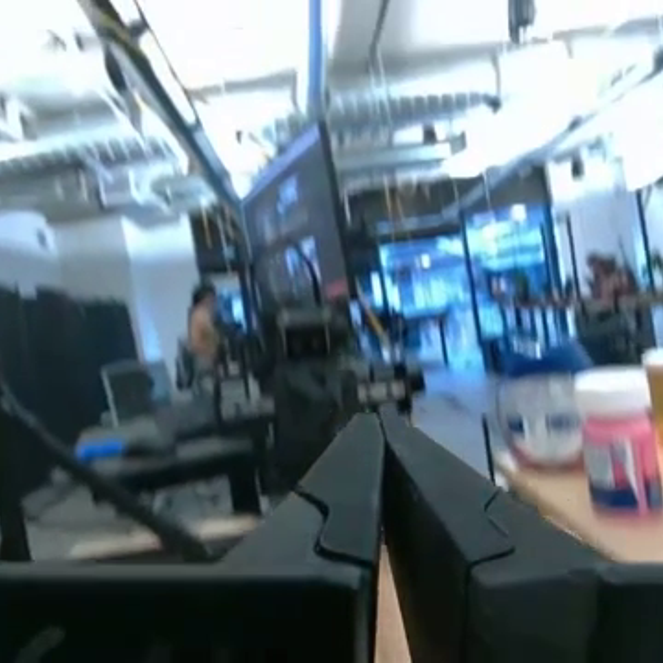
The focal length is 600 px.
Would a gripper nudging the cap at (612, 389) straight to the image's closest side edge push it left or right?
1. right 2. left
1. right
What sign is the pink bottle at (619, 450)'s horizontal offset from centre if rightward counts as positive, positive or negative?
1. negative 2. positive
2. positive
